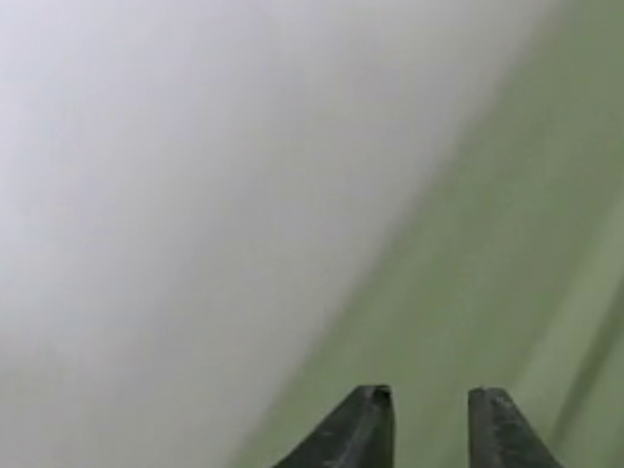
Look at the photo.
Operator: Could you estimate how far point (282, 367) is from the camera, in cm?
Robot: 25.5cm.
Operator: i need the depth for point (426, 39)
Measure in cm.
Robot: 28.2cm.
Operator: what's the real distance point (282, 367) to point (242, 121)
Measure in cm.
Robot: 6.7cm.
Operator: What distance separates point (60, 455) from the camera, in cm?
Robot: 23.8cm.
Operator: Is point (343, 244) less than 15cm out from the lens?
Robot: No.
